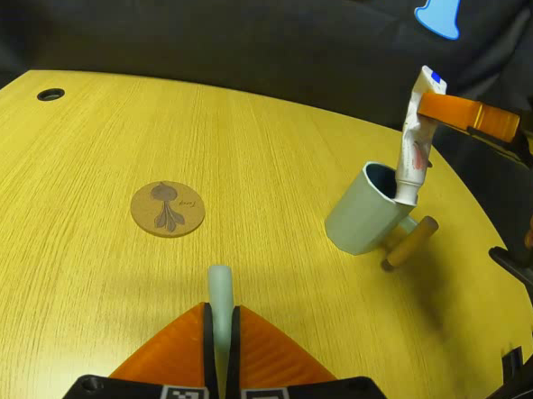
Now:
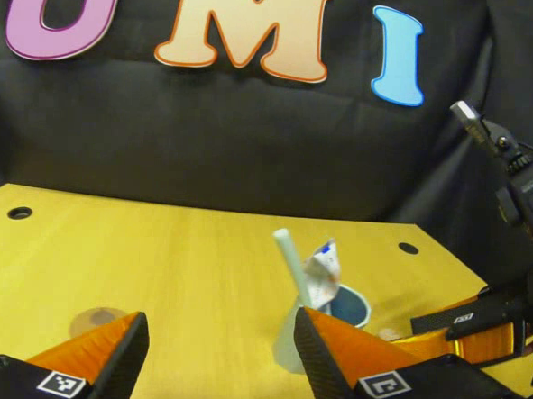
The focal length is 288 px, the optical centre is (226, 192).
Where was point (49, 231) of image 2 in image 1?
[85, 109]
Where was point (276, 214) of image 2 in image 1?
[310, 105]
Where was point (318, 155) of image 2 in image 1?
[356, 61]
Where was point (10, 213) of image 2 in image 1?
[40, 96]
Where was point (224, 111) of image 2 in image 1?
[274, 6]
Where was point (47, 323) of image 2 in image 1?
[105, 203]
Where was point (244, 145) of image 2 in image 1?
[289, 40]
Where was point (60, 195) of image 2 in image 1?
[91, 76]
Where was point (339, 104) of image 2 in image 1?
[384, 19]
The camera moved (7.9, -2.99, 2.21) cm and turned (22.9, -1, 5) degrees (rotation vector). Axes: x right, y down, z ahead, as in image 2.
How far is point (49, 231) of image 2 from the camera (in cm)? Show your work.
Match in image 1: (85, 109)
Lens distortion: too large to triangulate
Estimated depth ≈ 41.0 cm
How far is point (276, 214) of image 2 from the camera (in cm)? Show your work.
Match in image 1: (310, 105)
Lens distortion: too large to triangulate
Estimated depth ≈ 66.1 cm
